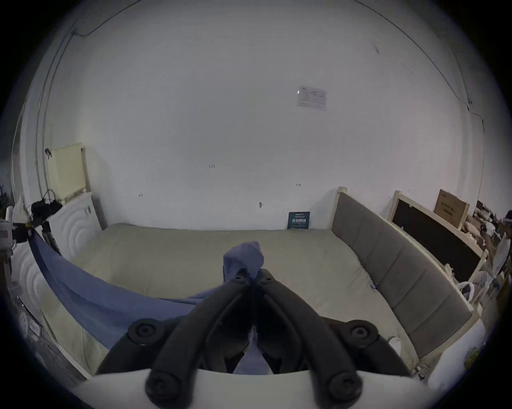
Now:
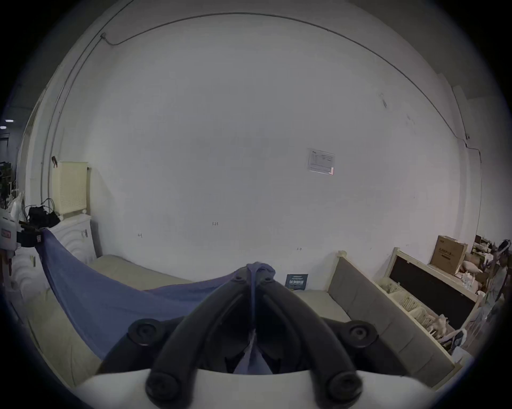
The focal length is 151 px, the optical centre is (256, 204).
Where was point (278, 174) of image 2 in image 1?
[269, 111]
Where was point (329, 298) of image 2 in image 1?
[333, 236]
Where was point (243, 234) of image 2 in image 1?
[240, 173]
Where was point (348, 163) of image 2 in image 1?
[340, 100]
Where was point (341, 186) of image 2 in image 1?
[335, 121]
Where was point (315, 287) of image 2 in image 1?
[318, 226]
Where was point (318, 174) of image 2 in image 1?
[310, 109]
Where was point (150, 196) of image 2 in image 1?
[145, 154]
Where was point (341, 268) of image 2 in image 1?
[342, 204]
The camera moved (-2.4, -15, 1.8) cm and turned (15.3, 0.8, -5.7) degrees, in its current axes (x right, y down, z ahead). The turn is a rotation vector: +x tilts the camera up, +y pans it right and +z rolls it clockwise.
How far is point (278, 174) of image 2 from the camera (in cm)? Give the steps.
Match in image 1: (269, 111)
Lens distortion: too large to triangulate
Estimated depth ~ 97.2 cm
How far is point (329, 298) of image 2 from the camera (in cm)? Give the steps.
Match in image 1: (333, 236)
Lens distortion: too large to triangulate
Estimated depth ~ 90.6 cm
